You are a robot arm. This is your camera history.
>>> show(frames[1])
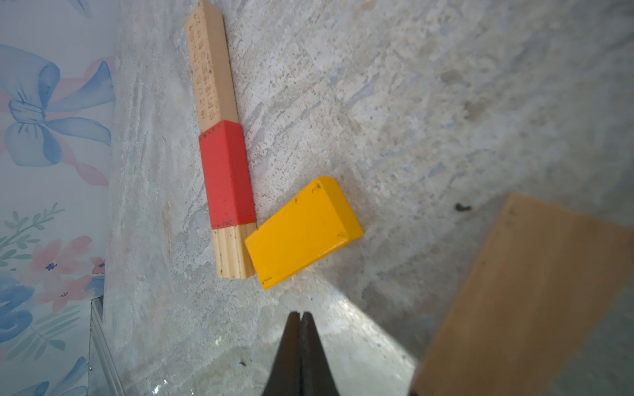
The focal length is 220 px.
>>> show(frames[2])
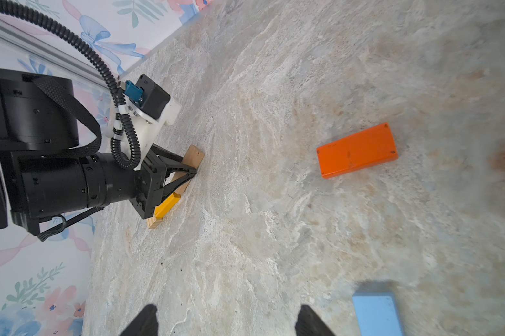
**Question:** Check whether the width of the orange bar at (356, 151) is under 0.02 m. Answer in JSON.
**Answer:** {"value": false}

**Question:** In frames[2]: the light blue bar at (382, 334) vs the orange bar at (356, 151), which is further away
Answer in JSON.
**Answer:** {"value": "orange bar"}

